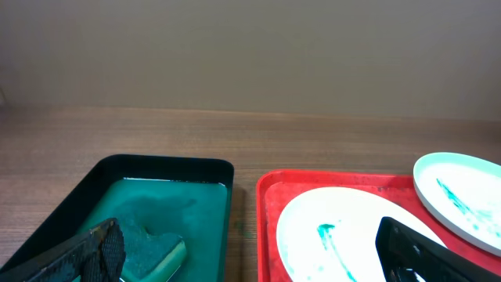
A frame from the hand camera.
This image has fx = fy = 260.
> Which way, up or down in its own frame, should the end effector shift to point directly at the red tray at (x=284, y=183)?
Down.
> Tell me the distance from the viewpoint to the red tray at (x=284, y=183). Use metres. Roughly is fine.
0.38 m.
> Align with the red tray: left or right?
Right.
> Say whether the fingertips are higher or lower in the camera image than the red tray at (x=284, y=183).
Lower.
